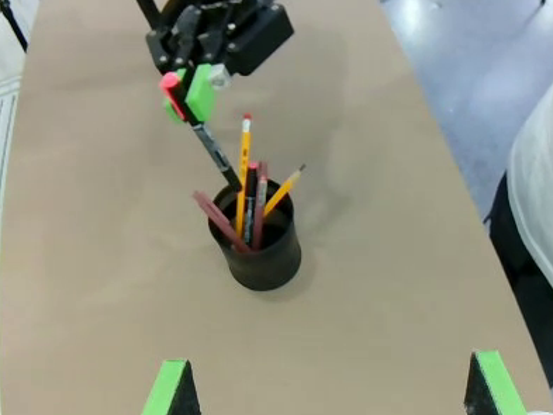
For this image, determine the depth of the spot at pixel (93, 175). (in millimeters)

657

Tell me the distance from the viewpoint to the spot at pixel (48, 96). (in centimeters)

75.0

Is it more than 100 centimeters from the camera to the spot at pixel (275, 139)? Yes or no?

no

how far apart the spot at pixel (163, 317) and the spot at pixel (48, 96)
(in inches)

17.0

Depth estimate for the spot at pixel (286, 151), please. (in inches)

25.0

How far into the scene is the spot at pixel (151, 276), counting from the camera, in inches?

22.6

